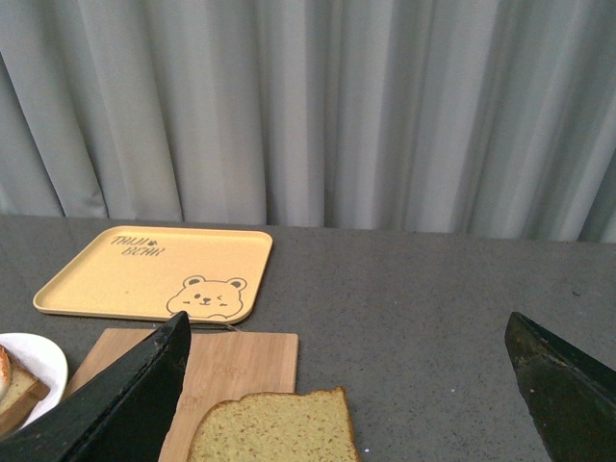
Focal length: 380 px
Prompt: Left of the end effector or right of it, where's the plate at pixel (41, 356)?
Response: Left

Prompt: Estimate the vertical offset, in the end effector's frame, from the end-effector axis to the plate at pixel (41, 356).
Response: Down 10.0 in

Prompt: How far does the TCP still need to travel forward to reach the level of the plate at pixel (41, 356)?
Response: Approx. 8.5 in

